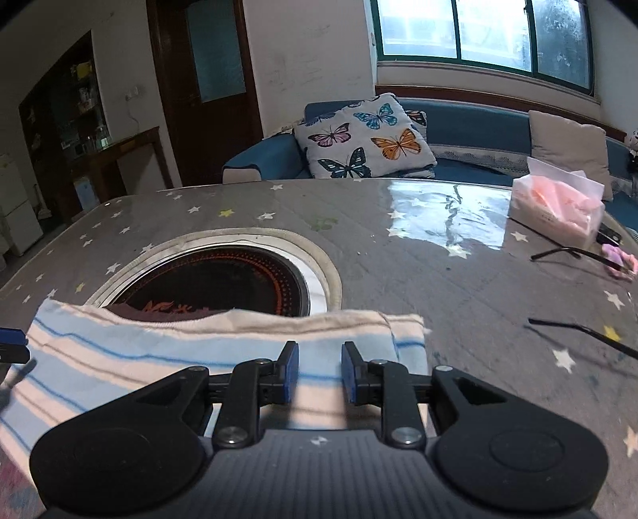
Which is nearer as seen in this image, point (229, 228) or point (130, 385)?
point (130, 385)

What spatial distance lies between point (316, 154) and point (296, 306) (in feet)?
4.161

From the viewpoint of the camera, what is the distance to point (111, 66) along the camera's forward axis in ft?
5.433

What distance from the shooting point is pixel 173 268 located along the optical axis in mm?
329

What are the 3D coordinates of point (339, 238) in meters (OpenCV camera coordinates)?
(0.023, -0.043, 0.325)

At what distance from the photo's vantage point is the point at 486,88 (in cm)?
163.3

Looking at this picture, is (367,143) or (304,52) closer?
(367,143)

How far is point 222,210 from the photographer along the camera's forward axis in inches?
17.32

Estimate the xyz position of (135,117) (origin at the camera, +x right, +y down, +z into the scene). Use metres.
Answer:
(-1.626, -1.421, 1.971)

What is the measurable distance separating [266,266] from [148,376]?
0.162 meters

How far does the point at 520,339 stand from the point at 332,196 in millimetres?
326

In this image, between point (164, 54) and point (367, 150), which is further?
point (164, 54)

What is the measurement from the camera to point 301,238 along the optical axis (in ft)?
1.100

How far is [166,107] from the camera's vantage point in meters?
1.884

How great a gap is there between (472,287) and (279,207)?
28.4 cm

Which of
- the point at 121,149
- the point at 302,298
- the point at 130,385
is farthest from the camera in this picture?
the point at 121,149

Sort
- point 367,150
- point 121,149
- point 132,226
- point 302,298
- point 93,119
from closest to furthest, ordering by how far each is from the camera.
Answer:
point 302,298, point 132,226, point 367,150, point 121,149, point 93,119

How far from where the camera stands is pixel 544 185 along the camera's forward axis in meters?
0.271

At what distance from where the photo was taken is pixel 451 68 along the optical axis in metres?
1.650

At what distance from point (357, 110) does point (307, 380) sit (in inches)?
60.57

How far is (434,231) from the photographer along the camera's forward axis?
12.53 inches

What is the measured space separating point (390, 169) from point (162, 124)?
195.2cm

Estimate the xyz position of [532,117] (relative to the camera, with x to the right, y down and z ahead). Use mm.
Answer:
(1214, -907, 1155)
